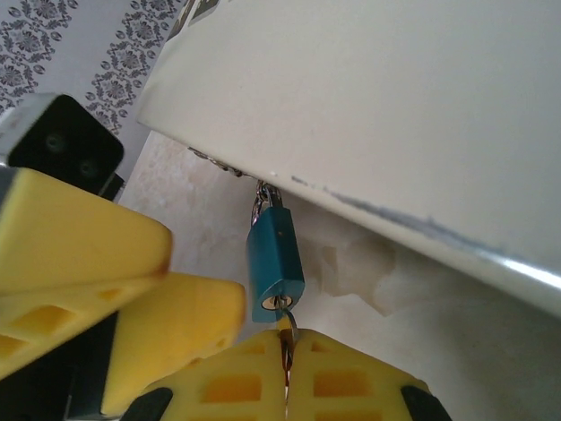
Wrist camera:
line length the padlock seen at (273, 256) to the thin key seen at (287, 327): 0.7 inches
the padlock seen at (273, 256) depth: 3.5 inches
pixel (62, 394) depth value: 5.0 inches
